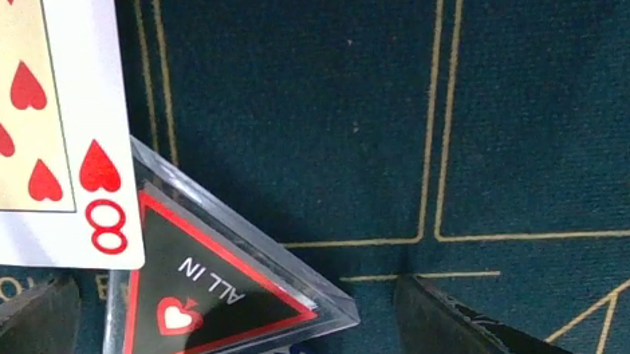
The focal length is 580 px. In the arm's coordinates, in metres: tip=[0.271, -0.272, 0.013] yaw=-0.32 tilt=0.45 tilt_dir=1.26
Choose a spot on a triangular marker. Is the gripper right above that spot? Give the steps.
Triangular marker: pixel (220, 301)
Spot straight below the gripper: (233, 289)
Offset right in the picture ≈ -0.003 m
Offset up in the picture ≈ 0.001 m
Picture right, in the arm's axes = (cos(yaw), sin(yaw)) = (cos(-0.32), sin(-0.32)) = (0.949, -0.315)
Picture up, in the arm's axes = (-sin(yaw), cos(yaw)) = (0.315, 0.949)
Move = offset right * picture right + offset up * picture up = -0.003 * (0.949, -0.315) + 0.001 * (0.315, 0.949) = (-0.003, 0.002) m
New position = tip + move = (0.271, -0.272) + (-0.003, 0.002) = (0.268, -0.270) m
Distance to move = sqrt((-0.003)^2 + 0.002^2) = 0.004 m
Lined up (within 0.02 m)? 0.004 < 0.02, so yes
